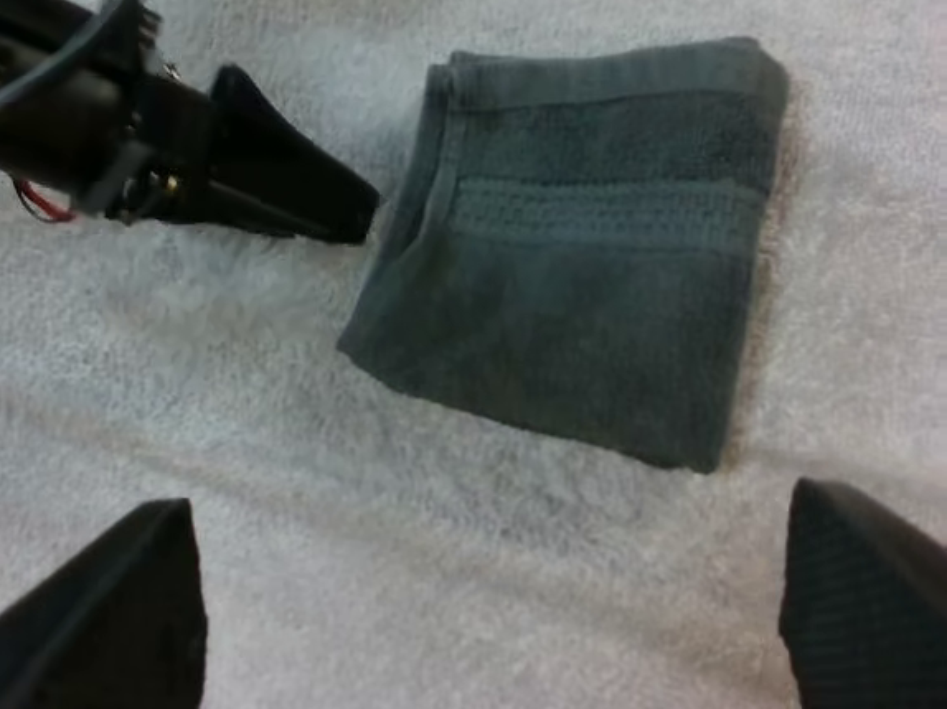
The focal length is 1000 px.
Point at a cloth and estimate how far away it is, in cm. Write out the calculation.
Location: (556, 289)
Edge pixels: (526, 428), (592, 60)
Apparent size = sqrt((592 - 526)^2 + (428 - 60)^2) = 374 px
Real size: about 14.0 cm
Depth = focal length * real size / apparent size = 1000 * 14.0 / 374 = 37.4 cm
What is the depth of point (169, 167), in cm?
31.6
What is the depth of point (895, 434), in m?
0.330
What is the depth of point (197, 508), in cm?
40.7
